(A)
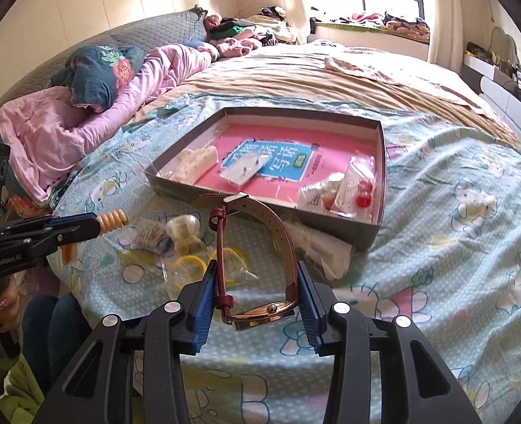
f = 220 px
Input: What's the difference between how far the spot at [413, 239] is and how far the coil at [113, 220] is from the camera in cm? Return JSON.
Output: {"value_cm": 3.2}
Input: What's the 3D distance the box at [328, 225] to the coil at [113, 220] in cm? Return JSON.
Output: {"value_cm": 18.8}
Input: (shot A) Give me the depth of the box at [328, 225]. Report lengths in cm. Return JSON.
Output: {"value_cm": 18.2}
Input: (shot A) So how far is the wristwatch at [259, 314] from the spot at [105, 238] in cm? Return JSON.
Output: {"value_cm": 27.3}
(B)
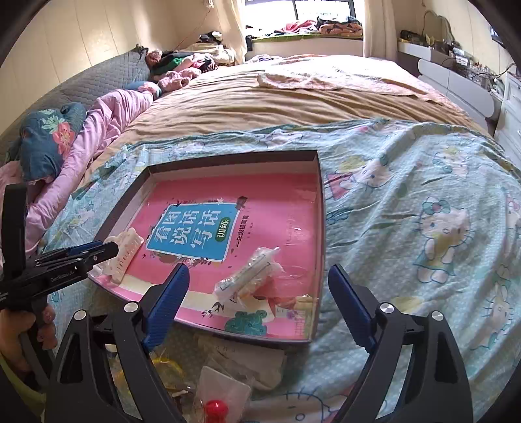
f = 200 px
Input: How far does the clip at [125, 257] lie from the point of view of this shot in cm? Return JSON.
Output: {"value_cm": 21.8}
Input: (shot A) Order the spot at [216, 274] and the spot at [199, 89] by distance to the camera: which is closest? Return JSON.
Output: {"value": "spot at [216, 274]"}
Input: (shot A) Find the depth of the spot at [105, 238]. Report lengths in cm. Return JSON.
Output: {"value_cm": 25.0}
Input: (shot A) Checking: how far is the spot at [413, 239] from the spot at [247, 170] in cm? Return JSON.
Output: {"value_cm": 21.7}
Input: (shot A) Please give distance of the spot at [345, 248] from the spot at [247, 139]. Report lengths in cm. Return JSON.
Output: {"value_cm": 26.0}
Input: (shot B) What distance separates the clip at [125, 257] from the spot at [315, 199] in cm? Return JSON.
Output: {"value_cm": 25.7}
